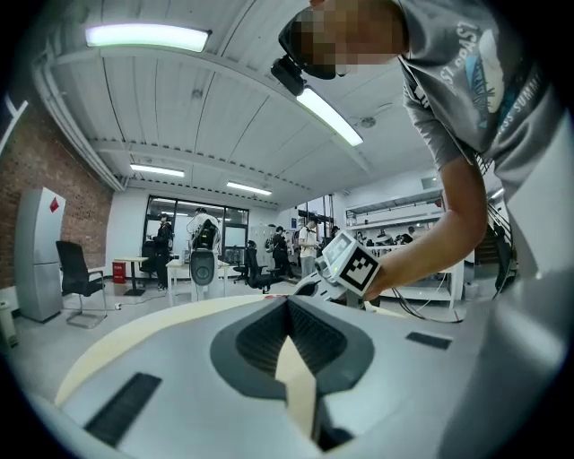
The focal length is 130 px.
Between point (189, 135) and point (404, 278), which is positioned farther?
point (189, 135)

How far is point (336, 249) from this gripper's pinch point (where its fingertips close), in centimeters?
13.0

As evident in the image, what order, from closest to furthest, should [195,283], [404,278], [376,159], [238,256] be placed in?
[404,278] → [195,283] → [376,159] → [238,256]

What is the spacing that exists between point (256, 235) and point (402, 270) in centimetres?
493.0

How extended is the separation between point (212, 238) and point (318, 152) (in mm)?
2582

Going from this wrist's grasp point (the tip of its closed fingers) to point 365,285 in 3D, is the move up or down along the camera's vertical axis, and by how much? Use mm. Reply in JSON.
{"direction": "down", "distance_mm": 33}

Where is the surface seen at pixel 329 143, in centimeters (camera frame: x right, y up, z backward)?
(83.1, 164.2, -230.0)

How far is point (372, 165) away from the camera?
2854 mm

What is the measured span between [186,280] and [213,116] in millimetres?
4312

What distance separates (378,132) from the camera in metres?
1.82

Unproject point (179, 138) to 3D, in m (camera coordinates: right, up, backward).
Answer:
(-2.003, 1.690, -1.847)

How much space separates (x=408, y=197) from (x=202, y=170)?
4.70 metres

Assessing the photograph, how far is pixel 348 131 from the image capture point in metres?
1.57

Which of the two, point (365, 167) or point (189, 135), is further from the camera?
point (365, 167)

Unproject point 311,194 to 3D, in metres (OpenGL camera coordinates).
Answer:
(0.862, 1.189, -4.537)

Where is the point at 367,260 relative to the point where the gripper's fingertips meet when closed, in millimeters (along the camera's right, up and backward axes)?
(111, 6, -69)

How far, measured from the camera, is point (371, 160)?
8.670 feet

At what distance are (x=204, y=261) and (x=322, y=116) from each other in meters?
2.39

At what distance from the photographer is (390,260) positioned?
0.617ft

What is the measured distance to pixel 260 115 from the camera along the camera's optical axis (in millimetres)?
1679

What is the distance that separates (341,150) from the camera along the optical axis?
244.6cm

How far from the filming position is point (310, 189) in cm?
449.1

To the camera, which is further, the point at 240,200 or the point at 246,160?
the point at 240,200

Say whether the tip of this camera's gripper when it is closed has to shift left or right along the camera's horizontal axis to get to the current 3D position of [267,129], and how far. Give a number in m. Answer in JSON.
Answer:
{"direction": "left", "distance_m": 0.331}

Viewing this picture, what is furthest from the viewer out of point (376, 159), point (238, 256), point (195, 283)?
point (238, 256)

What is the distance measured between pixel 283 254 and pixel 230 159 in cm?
303.1

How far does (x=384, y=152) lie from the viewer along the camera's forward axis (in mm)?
2326
